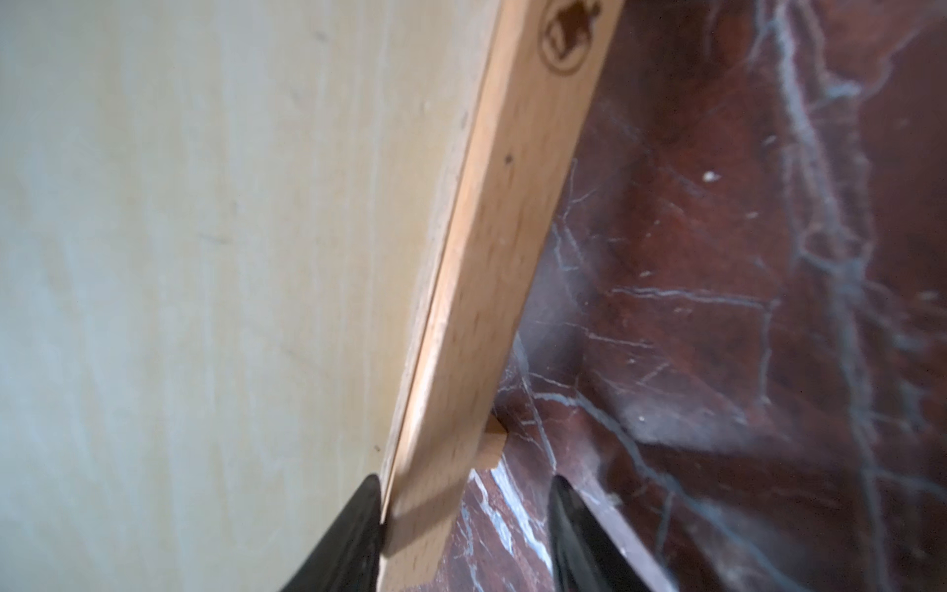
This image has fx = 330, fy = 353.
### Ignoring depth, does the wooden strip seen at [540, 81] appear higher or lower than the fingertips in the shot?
higher

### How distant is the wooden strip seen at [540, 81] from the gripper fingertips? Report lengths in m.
~0.094 m

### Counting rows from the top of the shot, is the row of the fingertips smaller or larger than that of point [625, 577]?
smaller

